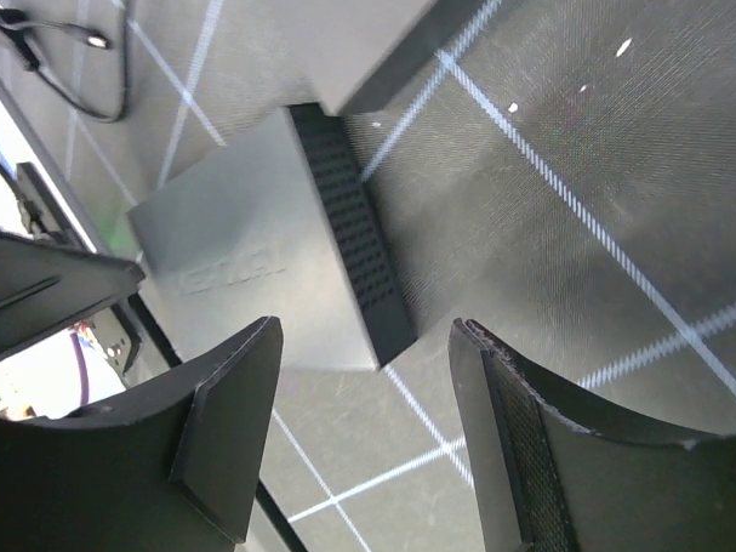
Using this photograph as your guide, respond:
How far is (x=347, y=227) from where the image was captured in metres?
0.176

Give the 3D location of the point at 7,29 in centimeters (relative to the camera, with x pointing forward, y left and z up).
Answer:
(31.2, 23.8, 16.2)

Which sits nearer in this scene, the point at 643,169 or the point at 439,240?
the point at 643,169

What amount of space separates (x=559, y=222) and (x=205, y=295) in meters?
0.175

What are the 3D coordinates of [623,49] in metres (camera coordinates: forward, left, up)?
(0.115, -0.064, 0.056)

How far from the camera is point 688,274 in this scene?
0.123 meters

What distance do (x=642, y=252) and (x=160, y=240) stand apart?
0.741 ft

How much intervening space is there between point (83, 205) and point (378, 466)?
0.307m

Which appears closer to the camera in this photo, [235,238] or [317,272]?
[317,272]

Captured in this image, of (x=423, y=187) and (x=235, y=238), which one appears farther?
(x=235, y=238)

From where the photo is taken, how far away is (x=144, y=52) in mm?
250

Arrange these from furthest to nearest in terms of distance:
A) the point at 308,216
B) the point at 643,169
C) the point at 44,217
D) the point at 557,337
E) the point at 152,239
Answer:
the point at 44,217
the point at 152,239
the point at 308,216
the point at 557,337
the point at 643,169

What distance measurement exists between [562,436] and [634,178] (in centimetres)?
8.8

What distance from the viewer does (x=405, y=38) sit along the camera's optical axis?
0.417 ft

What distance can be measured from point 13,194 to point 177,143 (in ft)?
0.924

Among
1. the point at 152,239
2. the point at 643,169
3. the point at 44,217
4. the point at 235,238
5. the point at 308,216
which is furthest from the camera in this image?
the point at 44,217

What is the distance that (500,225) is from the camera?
0.153 m

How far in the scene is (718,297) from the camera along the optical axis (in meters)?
0.121

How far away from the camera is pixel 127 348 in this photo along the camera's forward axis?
1.263 ft

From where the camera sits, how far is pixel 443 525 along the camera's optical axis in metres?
0.221

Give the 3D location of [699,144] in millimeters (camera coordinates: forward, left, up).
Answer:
(112, -80, 32)

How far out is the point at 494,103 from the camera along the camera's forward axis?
0.141m

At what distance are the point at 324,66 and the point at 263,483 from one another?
0.933 ft
